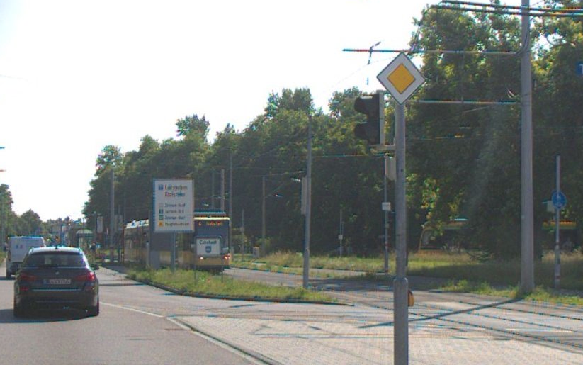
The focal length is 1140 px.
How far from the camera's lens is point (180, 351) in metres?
16.3

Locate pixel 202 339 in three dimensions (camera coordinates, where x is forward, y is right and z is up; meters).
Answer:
(18.80, -1.47, -2.46)

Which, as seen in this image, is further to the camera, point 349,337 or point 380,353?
point 349,337

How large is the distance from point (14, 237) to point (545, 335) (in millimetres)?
36955

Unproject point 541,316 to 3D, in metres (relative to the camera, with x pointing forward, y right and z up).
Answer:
(26.85, 5.73, -2.94)

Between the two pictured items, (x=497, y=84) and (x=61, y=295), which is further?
(x=497, y=84)

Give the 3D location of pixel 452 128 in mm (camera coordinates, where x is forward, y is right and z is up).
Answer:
(62406, 8527, 2715)

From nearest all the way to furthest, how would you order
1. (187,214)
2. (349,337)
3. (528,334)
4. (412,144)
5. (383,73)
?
(383,73)
(349,337)
(528,334)
(187,214)
(412,144)

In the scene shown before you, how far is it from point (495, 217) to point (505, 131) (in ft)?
17.1

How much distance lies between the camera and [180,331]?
20.5m

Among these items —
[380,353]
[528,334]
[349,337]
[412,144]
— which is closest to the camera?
[380,353]

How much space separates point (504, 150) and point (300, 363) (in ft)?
137

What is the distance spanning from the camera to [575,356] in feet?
55.9

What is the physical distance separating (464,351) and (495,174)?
43.9m

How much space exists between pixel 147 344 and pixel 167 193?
119 ft

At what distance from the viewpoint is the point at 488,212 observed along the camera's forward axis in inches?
2373

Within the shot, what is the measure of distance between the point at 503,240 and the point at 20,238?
25.0 m

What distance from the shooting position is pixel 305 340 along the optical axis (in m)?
18.6

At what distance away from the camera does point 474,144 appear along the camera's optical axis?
60.8 metres

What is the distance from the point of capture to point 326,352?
1661 centimetres

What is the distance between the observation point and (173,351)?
1633 cm

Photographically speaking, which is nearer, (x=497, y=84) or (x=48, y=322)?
(x=48, y=322)

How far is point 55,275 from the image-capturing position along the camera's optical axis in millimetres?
23283
